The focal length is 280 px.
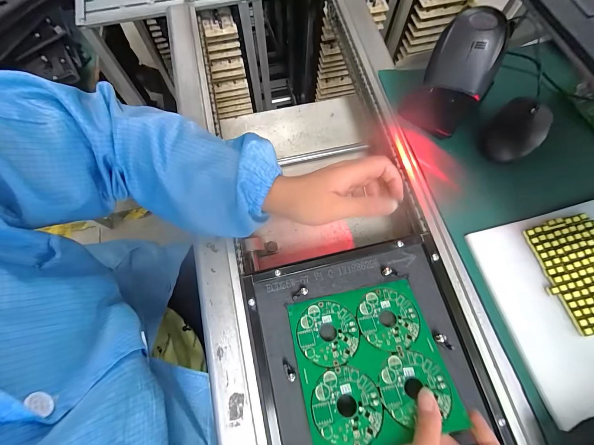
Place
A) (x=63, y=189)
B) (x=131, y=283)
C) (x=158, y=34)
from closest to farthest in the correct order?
(x=63, y=189) → (x=131, y=283) → (x=158, y=34)

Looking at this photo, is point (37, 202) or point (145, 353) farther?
point (145, 353)

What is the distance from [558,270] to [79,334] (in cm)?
50.0

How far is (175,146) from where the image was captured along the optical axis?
0.308 meters

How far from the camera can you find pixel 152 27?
90.7cm

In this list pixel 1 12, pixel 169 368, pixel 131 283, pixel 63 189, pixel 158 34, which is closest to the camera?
pixel 63 189

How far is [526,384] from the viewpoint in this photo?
0.956 ft

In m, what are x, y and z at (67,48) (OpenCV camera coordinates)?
(-0.456, -0.345, 0.559)

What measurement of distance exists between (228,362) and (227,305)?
58 mm

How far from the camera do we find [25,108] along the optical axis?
255mm

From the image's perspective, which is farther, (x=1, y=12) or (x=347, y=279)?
(x=1, y=12)

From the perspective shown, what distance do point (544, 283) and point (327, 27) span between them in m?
0.621

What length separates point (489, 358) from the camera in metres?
0.304

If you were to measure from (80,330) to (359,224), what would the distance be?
0.382m

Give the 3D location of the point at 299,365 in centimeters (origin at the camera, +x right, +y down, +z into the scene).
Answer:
(0.3, 14.9, 29.2)

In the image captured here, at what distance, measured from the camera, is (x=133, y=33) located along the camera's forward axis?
1.235 meters

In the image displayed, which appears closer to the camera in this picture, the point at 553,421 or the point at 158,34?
the point at 553,421

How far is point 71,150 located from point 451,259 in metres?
0.424

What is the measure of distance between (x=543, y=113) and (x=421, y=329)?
331 mm

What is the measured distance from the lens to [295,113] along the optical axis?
53.8cm

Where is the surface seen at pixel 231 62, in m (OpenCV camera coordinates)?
(-0.151, -0.370, 0.650)

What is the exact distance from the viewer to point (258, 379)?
0.301 meters

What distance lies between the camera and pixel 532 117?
370mm
